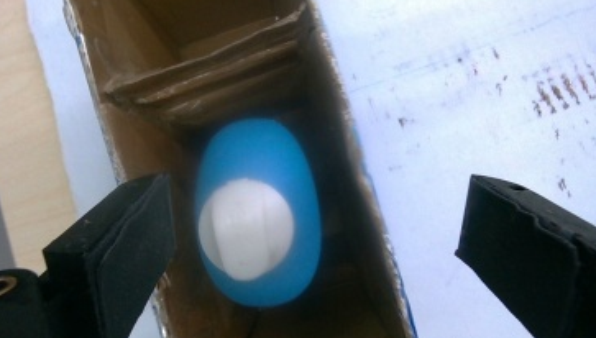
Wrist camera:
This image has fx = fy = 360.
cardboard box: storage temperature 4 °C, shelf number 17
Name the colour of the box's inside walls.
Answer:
The box's inside walls are brown.
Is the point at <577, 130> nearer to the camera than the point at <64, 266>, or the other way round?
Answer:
Between the point at <64, 266> and the point at <577, 130>, the lens is nearest to the point at <64, 266>.
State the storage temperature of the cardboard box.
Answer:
4 °C
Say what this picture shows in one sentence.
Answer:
A rounded blue object with a white round part sits inside an open cardboard box, with black gripper fingers at either side of the view.
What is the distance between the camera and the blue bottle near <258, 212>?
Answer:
From the lens, the blue bottle near <258, 212> is about 4.6 inches away.
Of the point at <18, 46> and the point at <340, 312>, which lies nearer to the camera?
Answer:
Of the point at <18, 46> and the point at <340, 312>, the lower depth value goes to the point at <340, 312>.
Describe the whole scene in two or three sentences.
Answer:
An open cardboard box with a divider holds a smooth blue object that has a round white part. The box rests on a pale surface with dark marks on it, and a wood-coloured area is visible at the left. Two black gripper fingers reach in from the left and right edges.
